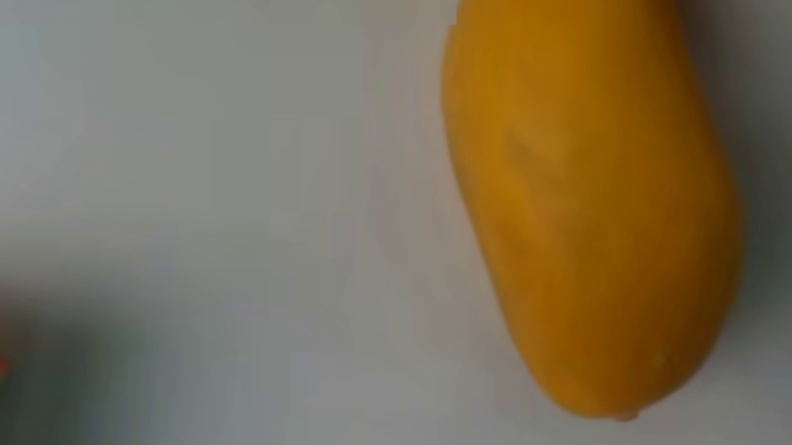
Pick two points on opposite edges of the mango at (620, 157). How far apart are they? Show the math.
True span ≈ 5.2 cm
Edge pixels: (466, 209), (712, 127)
Apparent span = √((712 - 466)² + (209 - 127)²) = 259 px
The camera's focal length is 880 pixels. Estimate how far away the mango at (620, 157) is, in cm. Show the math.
Depth = focal length · true span / apparent span = 880 · 5.2 / 259 = 17.7 cm
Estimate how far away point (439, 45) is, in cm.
21.1
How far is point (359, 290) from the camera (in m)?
0.222
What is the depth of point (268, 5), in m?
0.205
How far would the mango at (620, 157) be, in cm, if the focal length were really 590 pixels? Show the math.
Depth = focal length · true span / apparent span = 590 · 5.2 / 259 = 11.8 cm
